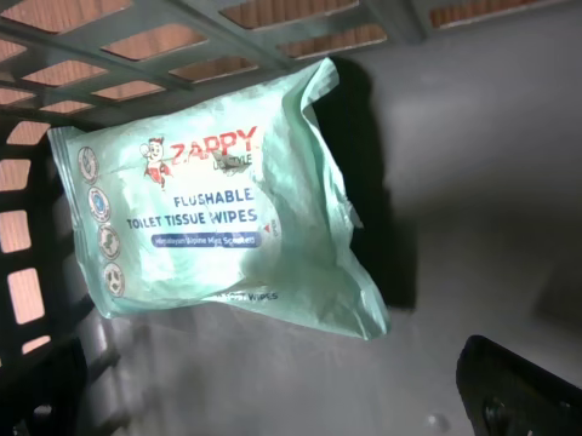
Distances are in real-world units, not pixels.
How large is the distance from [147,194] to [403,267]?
0.286 feet

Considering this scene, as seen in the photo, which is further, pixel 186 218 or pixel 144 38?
pixel 186 218

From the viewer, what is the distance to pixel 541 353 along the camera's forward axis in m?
0.109

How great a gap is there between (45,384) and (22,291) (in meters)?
0.132

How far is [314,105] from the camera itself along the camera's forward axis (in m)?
0.121

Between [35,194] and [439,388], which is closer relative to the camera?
[439,388]

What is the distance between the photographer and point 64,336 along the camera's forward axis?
0.201 metres

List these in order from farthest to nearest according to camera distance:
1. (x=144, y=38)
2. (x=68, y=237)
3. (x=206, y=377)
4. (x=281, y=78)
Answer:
(x=68, y=237)
(x=206, y=377)
(x=281, y=78)
(x=144, y=38)

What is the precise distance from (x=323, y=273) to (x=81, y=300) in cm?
15.2

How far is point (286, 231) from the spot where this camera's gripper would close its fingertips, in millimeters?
34

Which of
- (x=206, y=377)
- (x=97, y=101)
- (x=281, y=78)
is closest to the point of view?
(x=281, y=78)

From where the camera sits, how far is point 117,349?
0.198 m

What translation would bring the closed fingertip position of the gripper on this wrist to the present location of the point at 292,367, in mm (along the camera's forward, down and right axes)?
(54, 23, 7)

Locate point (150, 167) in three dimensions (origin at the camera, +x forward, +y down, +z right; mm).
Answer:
(129, -17, -47)

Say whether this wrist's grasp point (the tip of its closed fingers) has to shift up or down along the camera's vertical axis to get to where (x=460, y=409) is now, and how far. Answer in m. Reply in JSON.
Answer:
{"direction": "down", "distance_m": 0.025}

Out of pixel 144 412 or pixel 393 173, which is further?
pixel 144 412

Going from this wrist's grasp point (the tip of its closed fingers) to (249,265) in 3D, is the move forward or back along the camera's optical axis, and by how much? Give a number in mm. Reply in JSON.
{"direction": "forward", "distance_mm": 21}

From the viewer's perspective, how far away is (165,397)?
188 mm

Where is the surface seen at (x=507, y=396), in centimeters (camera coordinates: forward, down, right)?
(8.1, 3.6, 4.3)

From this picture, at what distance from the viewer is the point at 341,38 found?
0.098 m

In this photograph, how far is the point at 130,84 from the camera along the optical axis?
12.3 centimetres

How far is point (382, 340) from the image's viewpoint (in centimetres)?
12.9

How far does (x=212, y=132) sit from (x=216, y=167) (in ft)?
0.035

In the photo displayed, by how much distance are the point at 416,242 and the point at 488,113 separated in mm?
40

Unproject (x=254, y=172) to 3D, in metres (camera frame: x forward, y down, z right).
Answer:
(0.110, -0.013, -0.011)

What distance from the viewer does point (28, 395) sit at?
0.074 meters

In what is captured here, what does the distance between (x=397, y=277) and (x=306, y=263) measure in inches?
1.21
